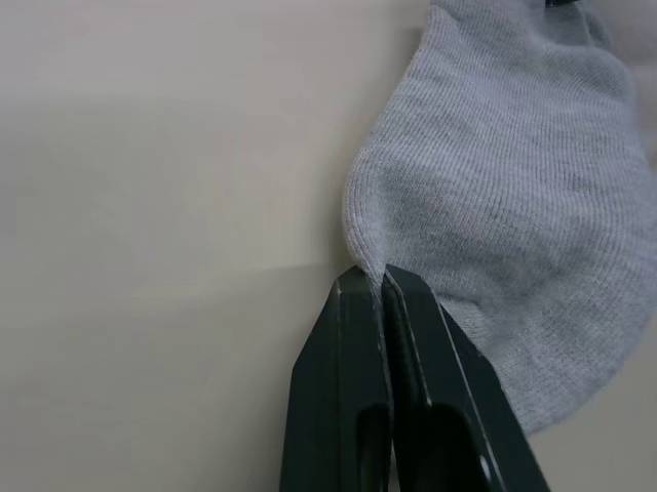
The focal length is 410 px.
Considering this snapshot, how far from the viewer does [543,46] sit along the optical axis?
0.14 metres

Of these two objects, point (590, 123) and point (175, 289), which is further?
point (590, 123)

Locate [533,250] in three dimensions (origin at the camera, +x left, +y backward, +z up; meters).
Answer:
(-0.052, -0.101, -0.001)

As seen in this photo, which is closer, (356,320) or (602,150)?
(356,320)

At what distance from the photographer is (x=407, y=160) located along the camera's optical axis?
0.10 m

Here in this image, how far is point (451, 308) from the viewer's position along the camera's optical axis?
0.10m

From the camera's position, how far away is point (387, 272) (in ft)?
0.28

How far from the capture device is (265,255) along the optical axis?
0.10 metres

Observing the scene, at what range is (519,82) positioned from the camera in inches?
5.20

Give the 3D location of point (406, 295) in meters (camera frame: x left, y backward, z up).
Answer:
(-0.015, -0.075, -0.010)

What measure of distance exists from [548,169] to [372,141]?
0.175ft

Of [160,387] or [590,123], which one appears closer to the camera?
[160,387]

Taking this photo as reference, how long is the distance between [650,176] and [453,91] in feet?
0.21

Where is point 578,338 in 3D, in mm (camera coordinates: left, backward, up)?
(-59, -94, -22)

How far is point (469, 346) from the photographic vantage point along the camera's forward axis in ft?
0.22

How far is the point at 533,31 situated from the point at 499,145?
0.06 metres

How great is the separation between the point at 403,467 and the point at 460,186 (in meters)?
0.07

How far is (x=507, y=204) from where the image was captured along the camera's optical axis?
0.10m

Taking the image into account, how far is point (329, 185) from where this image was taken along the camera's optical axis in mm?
104

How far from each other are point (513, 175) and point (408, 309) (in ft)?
0.20

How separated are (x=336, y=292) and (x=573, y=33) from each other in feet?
0.47
